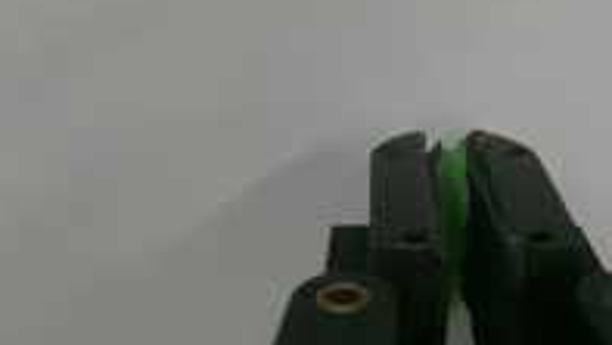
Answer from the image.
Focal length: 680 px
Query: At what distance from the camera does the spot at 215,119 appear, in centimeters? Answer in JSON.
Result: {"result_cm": 12.5}
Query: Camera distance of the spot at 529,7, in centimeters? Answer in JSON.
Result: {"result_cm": 13.1}
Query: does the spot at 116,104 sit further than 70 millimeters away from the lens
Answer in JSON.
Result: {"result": true}
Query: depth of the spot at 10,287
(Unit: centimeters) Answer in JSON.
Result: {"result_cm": 11.6}
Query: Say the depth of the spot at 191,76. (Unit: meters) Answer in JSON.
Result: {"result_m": 0.128}
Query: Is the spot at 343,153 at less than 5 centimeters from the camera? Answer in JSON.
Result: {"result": false}
